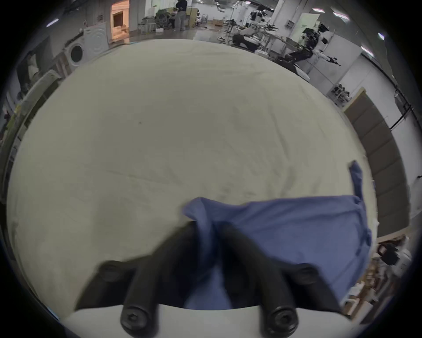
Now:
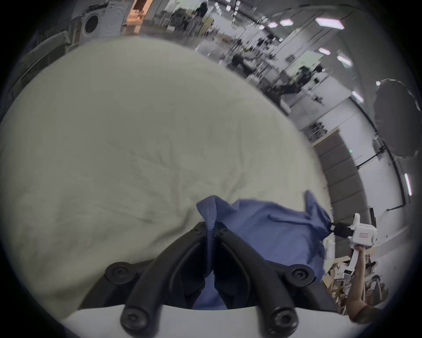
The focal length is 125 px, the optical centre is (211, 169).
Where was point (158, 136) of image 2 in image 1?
[170, 143]
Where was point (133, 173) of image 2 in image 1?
[146, 207]
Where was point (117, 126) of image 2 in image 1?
[115, 145]
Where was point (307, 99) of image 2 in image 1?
[322, 62]
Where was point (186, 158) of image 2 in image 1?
[216, 165]
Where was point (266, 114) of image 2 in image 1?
[292, 85]
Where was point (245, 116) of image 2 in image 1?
[273, 90]
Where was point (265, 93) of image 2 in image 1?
[278, 65]
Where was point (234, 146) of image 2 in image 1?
[273, 131]
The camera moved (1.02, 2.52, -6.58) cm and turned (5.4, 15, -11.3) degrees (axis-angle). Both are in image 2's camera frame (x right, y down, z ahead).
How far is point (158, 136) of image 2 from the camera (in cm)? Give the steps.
Match in image 1: (170, 143)
Lens distortion: too large to triangulate
Depth by eye ≈ 19.8 cm
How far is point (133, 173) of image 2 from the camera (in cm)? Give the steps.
Match in image 1: (146, 207)
Lens distortion: too large to triangulate
Depth by eye ≈ 15.3 cm
